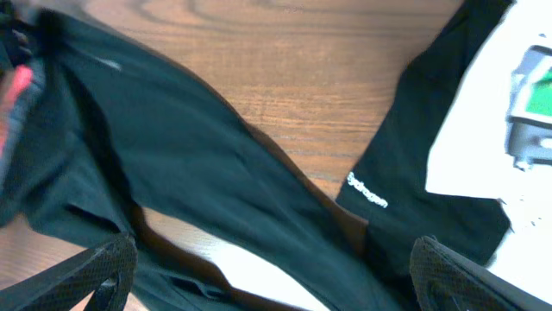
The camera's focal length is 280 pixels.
Q: Which is closer to where the photo was taken from, the spot at pixel column 390, row 206 or the spot at pixel column 181, row 281? Answer in a sentence.
A: Depth-wise, of the spot at pixel column 390, row 206 and the spot at pixel column 181, row 281, the nearer is the spot at pixel column 390, row 206.
Q: the spot at pixel column 269, row 135 further than 200 mm from cam
(yes/no)
A: Yes
Q: Roughly how far is the spot at pixel column 302, row 282 from the spot at pixel column 381, row 87 in the actual scene? Answer in a sentence.
A: Going straight from the spot at pixel column 302, row 282 to the spot at pixel column 381, row 87 covers 239 mm.
Q: how far away is the spot at pixel column 379, row 60 from the camera in this shot
Answer in a sentence.
A: The range from the camera to the spot at pixel column 379, row 60 is 324 mm.
Q: How far from the camera would you say the spot at pixel column 280, row 113 is? Answer in a sentence.
A: The depth of the spot at pixel column 280, row 113 is 346 mm.
Q: Guess how far the spot at pixel column 302, row 282 is from the lens. Answer in a sentence.
A: The scene depth at the spot at pixel column 302, row 282 is 316 mm.
Q: depth from camera for the spot at pixel column 381, row 87
Answer in a sentence.
A: The camera sees the spot at pixel column 381, row 87 at a depth of 321 mm.
